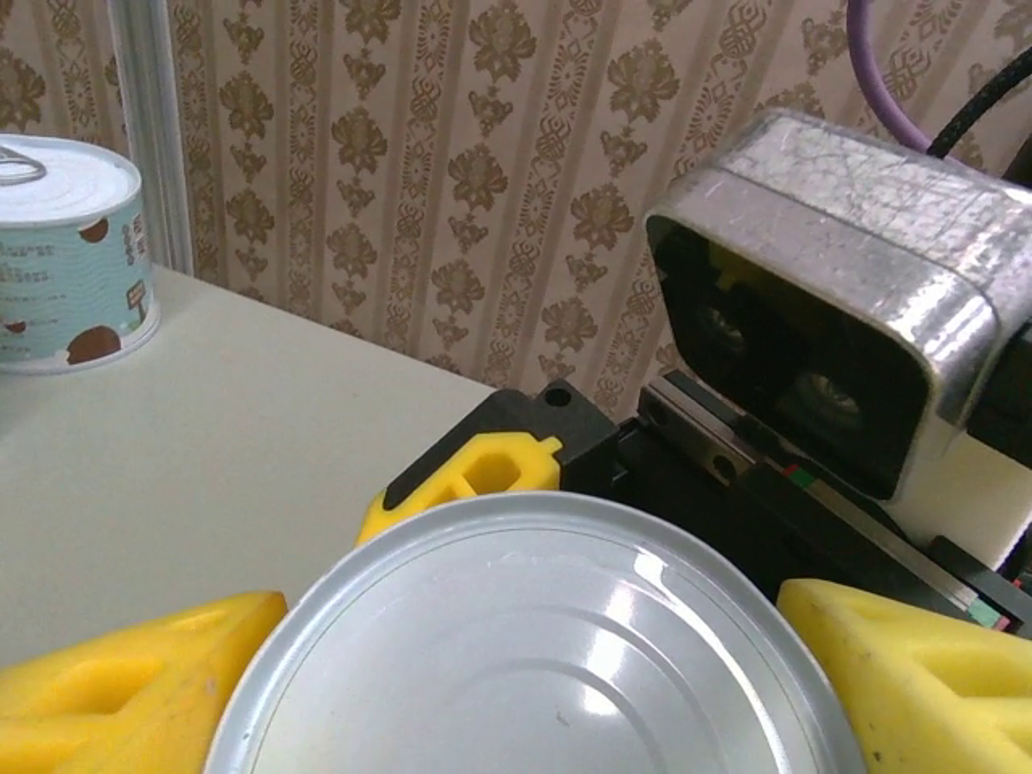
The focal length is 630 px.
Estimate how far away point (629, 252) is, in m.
0.673
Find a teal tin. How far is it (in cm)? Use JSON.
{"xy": [68, 258], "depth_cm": 21.5}
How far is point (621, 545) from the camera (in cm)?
8.4
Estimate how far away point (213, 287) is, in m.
0.302
